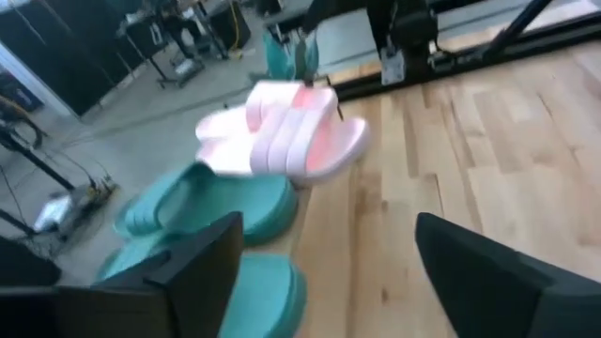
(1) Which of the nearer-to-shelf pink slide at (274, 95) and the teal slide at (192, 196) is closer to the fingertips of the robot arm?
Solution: The teal slide
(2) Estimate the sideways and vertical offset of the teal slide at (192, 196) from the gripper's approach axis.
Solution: 14.2 cm left and 9.5 cm down
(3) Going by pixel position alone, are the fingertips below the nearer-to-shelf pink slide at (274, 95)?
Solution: Yes
